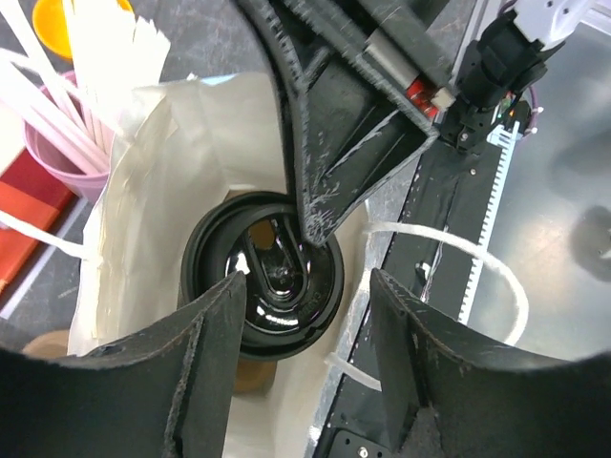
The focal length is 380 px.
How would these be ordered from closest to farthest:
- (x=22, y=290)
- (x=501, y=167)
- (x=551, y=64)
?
(x=22, y=290)
(x=501, y=167)
(x=551, y=64)

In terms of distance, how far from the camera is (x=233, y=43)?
536mm

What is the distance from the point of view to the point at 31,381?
43 mm

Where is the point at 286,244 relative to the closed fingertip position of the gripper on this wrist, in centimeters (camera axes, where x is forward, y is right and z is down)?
(3.9, -1.0, -1.2)

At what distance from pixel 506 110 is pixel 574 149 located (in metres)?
0.129

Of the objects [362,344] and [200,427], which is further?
[362,344]

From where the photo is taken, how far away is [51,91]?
317 mm

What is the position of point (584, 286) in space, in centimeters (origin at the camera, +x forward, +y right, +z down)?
(52.4, 38.8, 8.0)

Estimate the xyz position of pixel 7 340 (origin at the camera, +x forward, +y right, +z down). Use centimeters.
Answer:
(39.6, -32.6, 11.7)

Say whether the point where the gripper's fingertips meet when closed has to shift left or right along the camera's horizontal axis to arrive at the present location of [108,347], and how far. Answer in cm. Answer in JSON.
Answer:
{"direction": "left", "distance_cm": 4.0}

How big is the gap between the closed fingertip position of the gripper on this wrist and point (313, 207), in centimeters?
4.4

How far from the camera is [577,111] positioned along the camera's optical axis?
60.7 cm

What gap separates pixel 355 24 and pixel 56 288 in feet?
1.429

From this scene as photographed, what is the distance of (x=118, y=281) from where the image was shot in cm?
22.6

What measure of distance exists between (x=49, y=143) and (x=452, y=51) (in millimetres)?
572

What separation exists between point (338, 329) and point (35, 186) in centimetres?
42.5

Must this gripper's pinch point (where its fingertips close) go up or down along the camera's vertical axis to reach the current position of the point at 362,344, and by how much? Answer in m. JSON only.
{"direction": "down", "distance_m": 0.121}

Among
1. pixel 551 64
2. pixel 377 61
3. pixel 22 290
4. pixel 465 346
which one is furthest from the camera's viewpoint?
pixel 551 64

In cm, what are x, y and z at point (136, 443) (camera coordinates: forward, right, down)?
(6.5, -3.1, 3.8)

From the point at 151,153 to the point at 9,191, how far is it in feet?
1.021

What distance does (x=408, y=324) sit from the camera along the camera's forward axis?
93mm

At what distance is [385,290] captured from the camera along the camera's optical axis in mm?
122

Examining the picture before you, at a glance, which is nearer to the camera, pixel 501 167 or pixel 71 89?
pixel 71 89

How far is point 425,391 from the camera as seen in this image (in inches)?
3.03

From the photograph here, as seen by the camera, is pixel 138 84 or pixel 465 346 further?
pixel 138 84

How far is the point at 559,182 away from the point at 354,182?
1.730ft

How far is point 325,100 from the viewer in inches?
6.15
